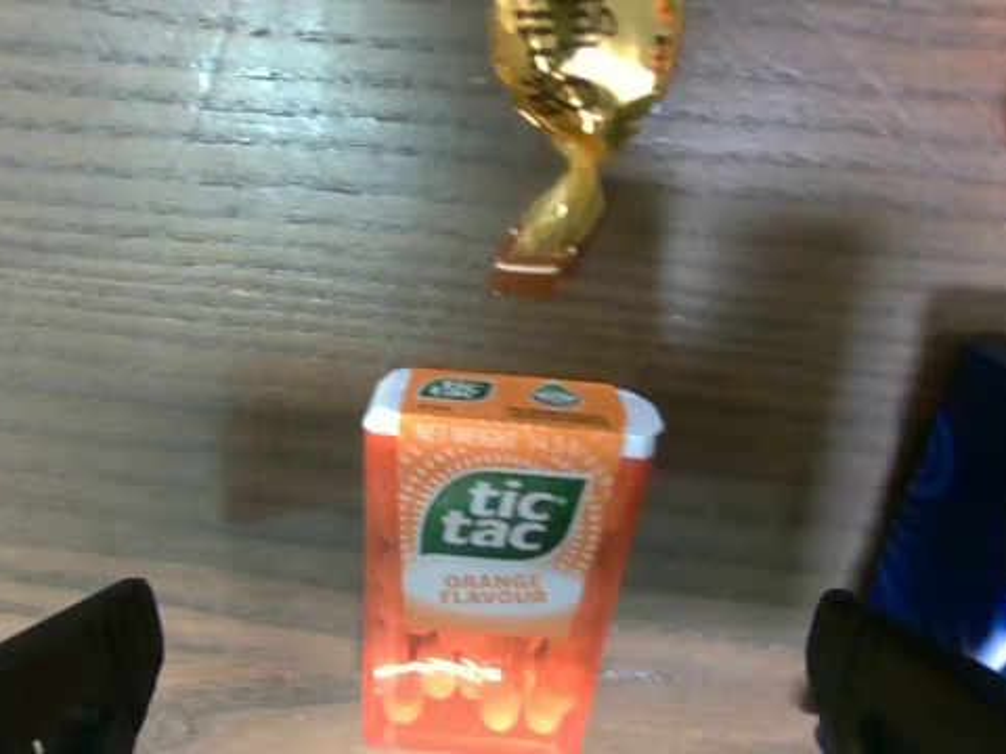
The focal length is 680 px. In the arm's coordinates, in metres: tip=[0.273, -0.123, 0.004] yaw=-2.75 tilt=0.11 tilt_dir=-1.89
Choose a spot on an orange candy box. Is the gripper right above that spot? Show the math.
Orange candy box: pixel (508, 558)
Going straight down, the gripper lands at: (471, 629)
Offset right in the image ~ 0.004 m
Offset up in the image ~ 0.013 m
Image right, in the arm's axes = (cos(yaw), sin(yaw)) = (cos(-2.75), sin(-2.75)) = (-0.924, -0.382)
Image up, in the arm's axes = (-sin(yaw), cos(yaw)) = (0.382, -0.924)
Move = offset right * image right + offset up * image up = 0.004 * (-0.924, -0.382) + 0.013 * (0.382, -0.924) = (0.001, -0.014) m
Goal = tip + move = (0.273, -0.123) + (0.001, -0.014) = (0.274, -0.137) m
Distance to move = sqrt(0.001**2 + (-0.014)**2) = 0.014 m
Lined up (within 0.02 m)? 0.014 < 0.02, so yes
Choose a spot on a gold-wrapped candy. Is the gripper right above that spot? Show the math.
Gold-wrapped candy: pixel (579, 63)
Going straight down, the gripper lands at: (471, 629)
Offset right in the image ~ 0.012 m
Offset up in the image ~ 0.073 m
Image right, in the arm's axes = (cos(yaw), sin(yaw)) = (cos(-2.75), sin(-2.75)) = (-0.924, -0.382)
Image up, in the arm's axes = (-sin(yaw), cos(yaw)) = (0.382, -0.924)
Move = offset right * image right + offset up * image up = 0.012 * (-0.924, -0.382) + 0.073 * (0.382, -0.924) = (0.017, -0.072) m
Goal = tip + move = (0.273, -0.123) + (0.017, -0.072) = (0.290, -0.195) m
Distance to move = sqrt(0.017**2 + (-0.072)**2) = 0.074 m
Lined up (within 0.02 m)? 0.074 >= 0.02, so no
